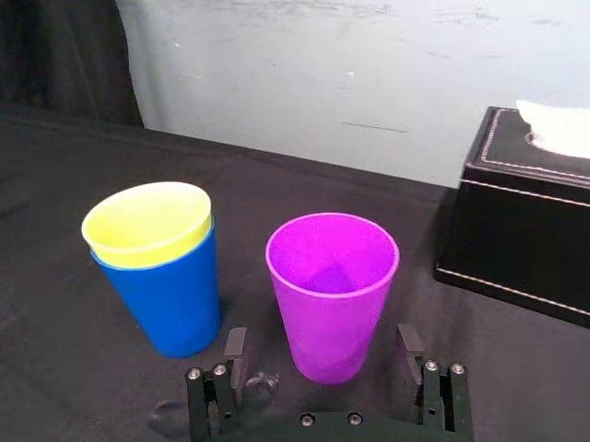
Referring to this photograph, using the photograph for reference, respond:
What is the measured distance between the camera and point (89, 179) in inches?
16.64

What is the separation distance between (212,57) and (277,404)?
2.393ft

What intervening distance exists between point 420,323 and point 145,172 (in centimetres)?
35.1

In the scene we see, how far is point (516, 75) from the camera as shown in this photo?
513mm

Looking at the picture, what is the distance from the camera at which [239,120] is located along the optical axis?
800mm

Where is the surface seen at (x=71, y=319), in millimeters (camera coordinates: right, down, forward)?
(-158, 64, 250)

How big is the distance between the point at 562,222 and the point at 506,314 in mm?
74

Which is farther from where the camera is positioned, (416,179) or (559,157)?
(416,179)

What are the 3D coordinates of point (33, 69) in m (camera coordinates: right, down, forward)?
(-0.529, -0.314, 0.717)

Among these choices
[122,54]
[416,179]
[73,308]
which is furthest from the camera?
[122,54]

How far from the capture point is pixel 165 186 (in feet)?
0.68

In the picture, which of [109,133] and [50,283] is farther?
[109,133]

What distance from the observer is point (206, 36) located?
28.68 inches

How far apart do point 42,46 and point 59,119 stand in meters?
0.23

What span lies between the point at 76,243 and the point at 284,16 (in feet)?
1.72

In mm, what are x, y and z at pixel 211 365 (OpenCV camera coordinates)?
(-53, 83, 218)

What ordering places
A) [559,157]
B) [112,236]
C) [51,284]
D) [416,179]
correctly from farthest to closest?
[416,179] → [51,284] → [559,157] → [112,236]

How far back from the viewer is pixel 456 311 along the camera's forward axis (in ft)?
0.81

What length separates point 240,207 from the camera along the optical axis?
361mm

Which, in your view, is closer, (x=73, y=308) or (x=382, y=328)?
(x=382, y=328)

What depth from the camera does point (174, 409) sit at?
0.640 ft

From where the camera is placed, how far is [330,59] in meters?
0.63

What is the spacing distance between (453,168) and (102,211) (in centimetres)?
58.0
